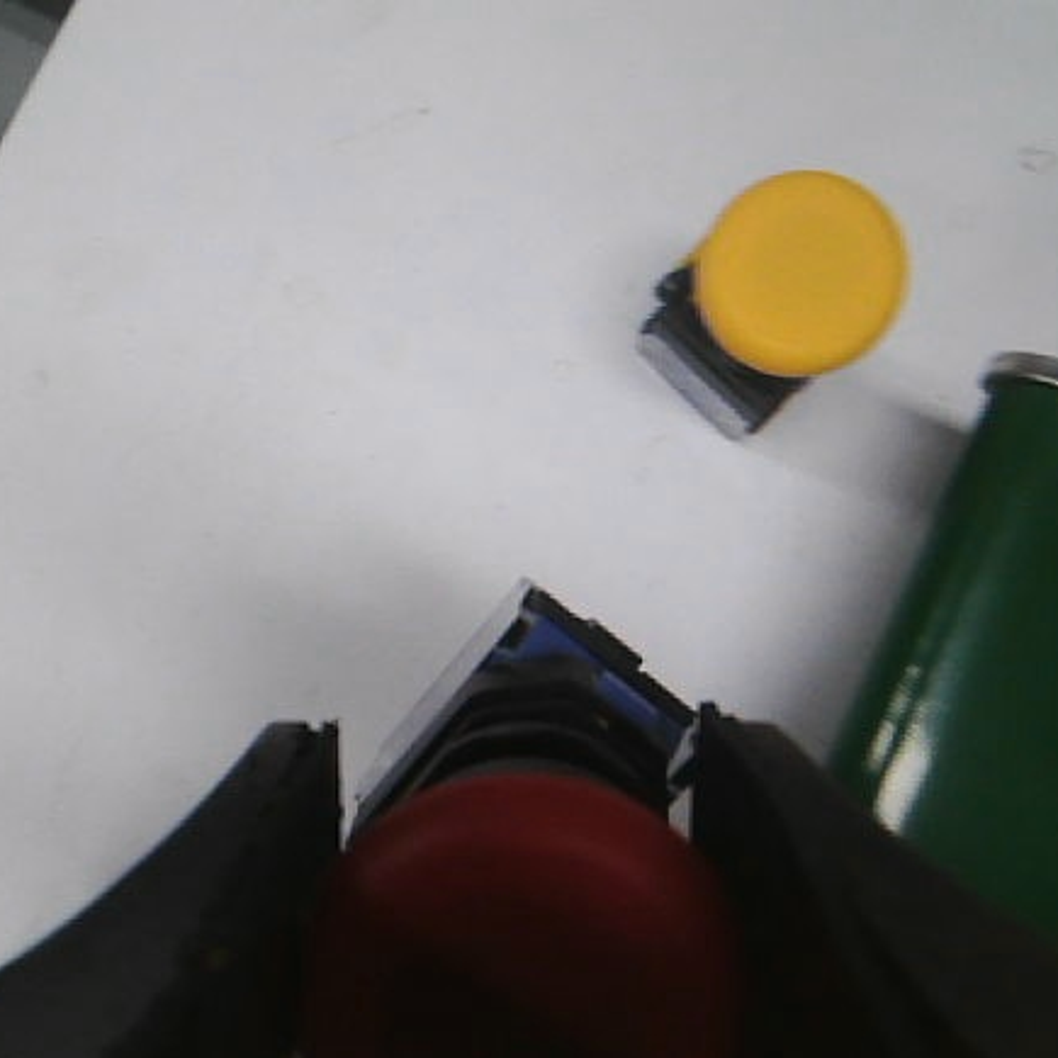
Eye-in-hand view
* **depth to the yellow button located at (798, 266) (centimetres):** 22.0
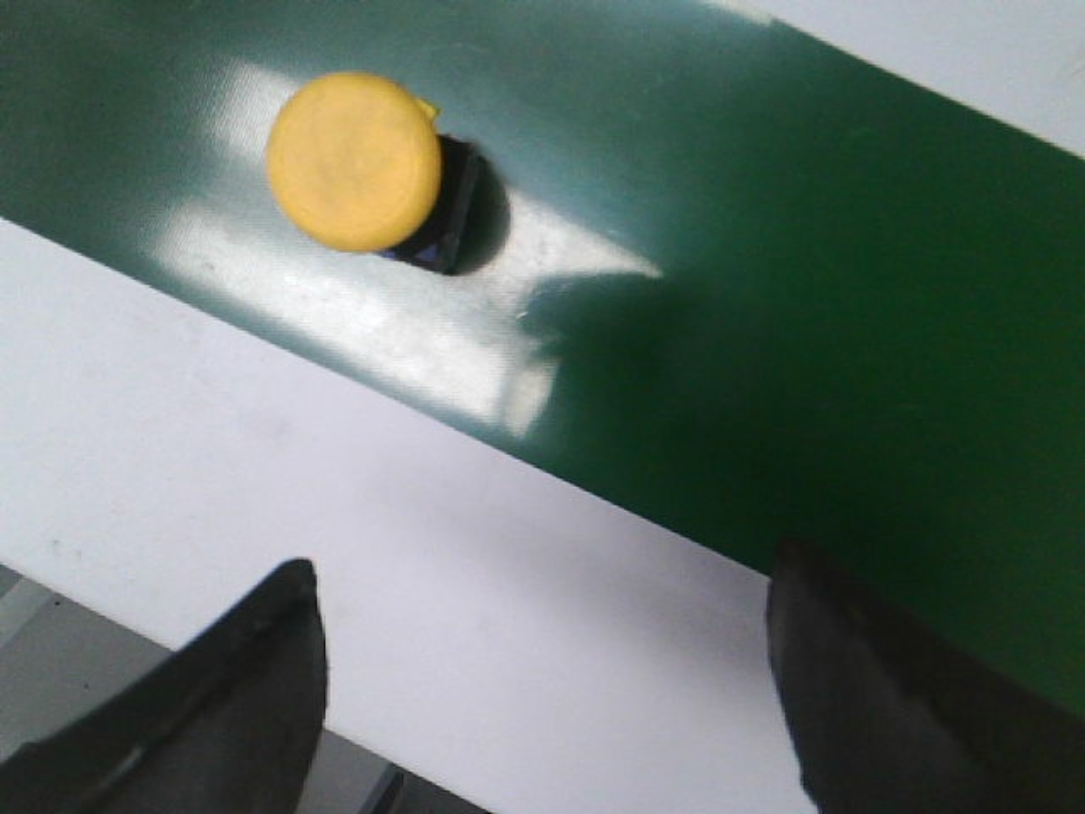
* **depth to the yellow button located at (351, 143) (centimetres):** 17.0
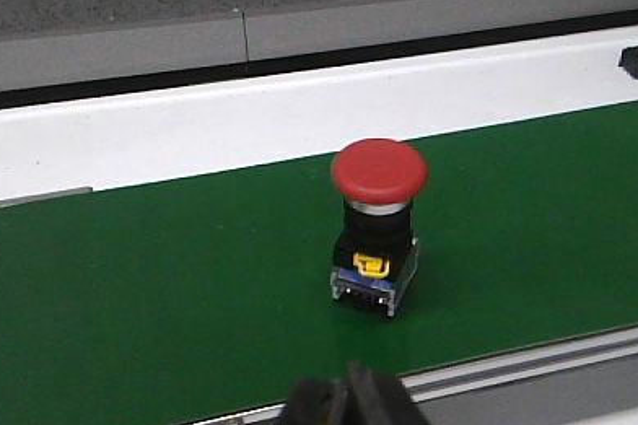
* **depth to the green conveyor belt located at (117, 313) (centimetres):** 36.1
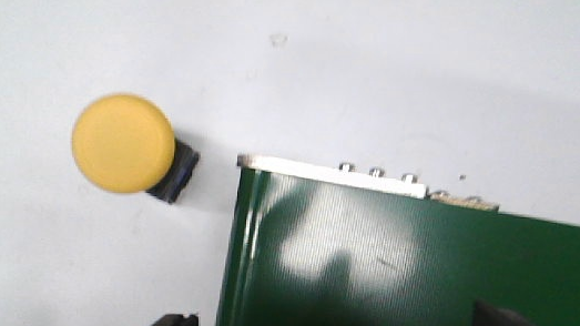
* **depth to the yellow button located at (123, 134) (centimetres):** 21.2
